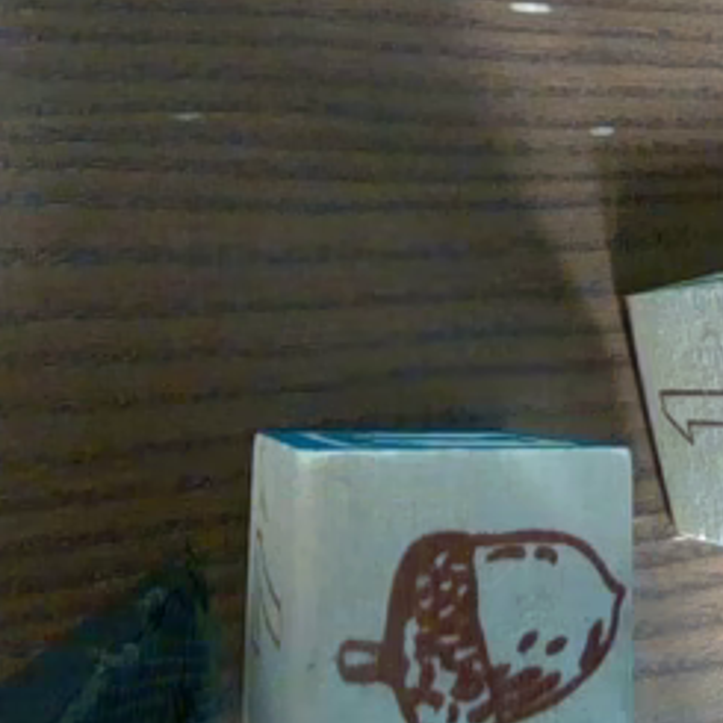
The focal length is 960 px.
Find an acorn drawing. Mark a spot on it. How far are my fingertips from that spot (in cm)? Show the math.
Where the fingertips would meet: pixel (466, 616), depth ≈ 9.5 cm
Acorn drawing: pixel (506, 597), depth ≈ 7.9 cm
Forward = object depth - fingertip depth = 7.9 - 9.5 = -1.6 cm
Right of the fingertips ≈ 0.3 cm
Down from the fingertips ≈ -0.7 cm
Distance = sqrt(forward^2 + right^2 + down^2) = sqrt((-1.6)^2 + 0.3^2 + (-0.7)^2) = 1.8 cm
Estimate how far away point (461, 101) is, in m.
0.116
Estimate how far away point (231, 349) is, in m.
0.103
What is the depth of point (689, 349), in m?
0.108
